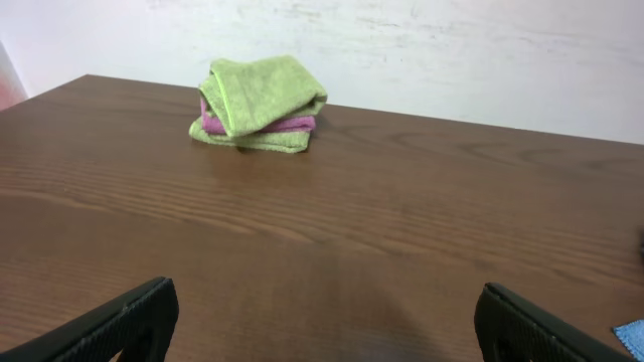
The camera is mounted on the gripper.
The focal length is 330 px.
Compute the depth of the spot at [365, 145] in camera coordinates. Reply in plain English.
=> Somewhere near 50.6 centimetres.
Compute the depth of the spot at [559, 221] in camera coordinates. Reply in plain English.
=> Somewhere near 39.0 centimetres.
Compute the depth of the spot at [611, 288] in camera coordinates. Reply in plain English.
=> Somewhere near 31.2 centimetres.
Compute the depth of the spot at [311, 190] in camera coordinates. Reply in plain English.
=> Somewhere near 40.3 centimetres.
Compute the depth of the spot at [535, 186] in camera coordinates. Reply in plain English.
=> Somewhere near 44.8 centimetres.
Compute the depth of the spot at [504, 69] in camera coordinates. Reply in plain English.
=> Somewhere near 57.8 centimetres.
